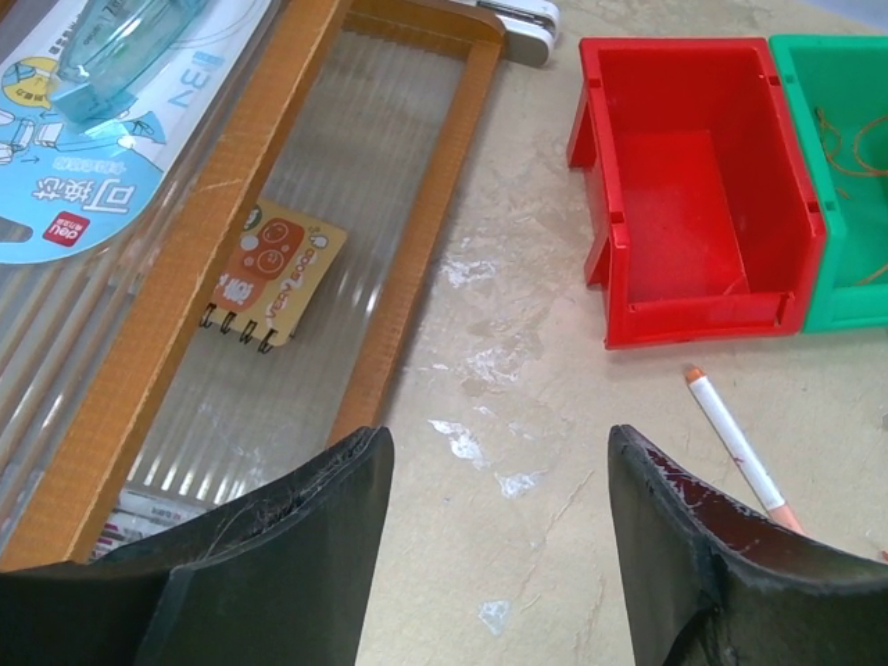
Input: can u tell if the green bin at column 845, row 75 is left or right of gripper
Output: right
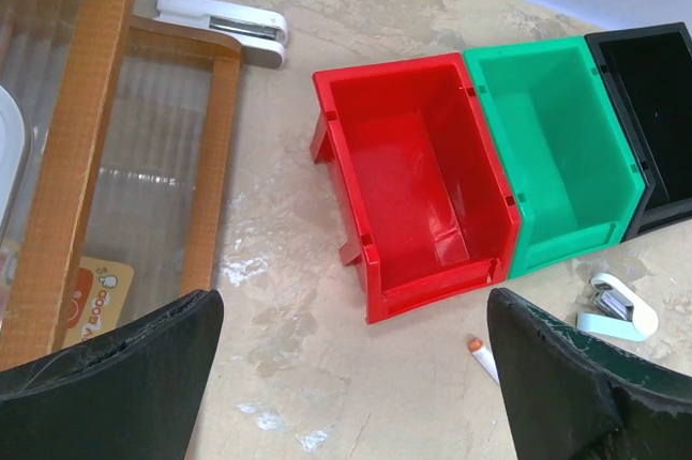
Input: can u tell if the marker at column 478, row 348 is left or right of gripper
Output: right
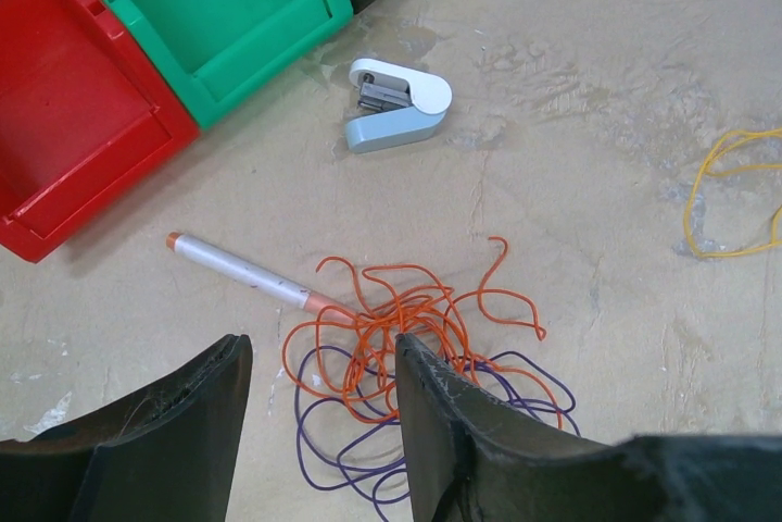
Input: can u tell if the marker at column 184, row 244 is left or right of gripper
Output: left
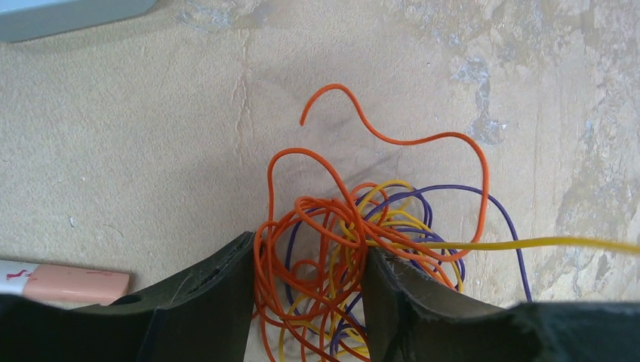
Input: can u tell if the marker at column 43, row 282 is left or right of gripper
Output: left
